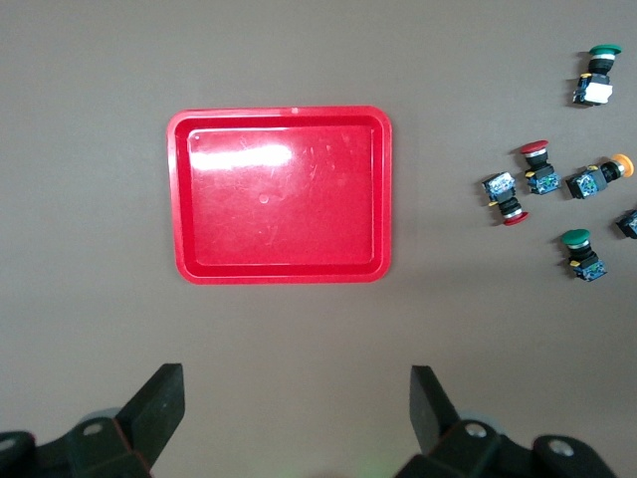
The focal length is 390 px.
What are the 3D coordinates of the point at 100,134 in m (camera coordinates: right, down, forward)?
(-0.344, -0.168, 0.594)

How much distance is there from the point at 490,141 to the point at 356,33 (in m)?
0.262

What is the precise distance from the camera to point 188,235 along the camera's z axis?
60.6 cm

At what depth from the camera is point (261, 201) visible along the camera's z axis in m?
0.610

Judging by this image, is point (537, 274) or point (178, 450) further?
point (178, 450)

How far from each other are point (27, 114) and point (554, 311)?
0.902 meters

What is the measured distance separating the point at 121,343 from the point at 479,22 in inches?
30.05

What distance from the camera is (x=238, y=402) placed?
2.188ft

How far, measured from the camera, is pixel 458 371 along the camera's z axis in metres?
0.658

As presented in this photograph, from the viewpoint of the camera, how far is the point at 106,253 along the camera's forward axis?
62.5cm

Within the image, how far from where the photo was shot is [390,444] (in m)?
0.681

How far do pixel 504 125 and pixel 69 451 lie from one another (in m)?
0.649

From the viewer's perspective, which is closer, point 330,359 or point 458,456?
point 458,456

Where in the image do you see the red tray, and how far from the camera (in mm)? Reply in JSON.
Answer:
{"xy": [280, 195], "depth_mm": 608}

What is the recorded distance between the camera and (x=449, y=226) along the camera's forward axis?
619 millimetres

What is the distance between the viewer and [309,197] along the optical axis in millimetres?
609

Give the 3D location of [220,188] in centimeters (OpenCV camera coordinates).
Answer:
(-15.9, -8.6, 60.6)

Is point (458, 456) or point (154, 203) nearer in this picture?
point (458, 456)
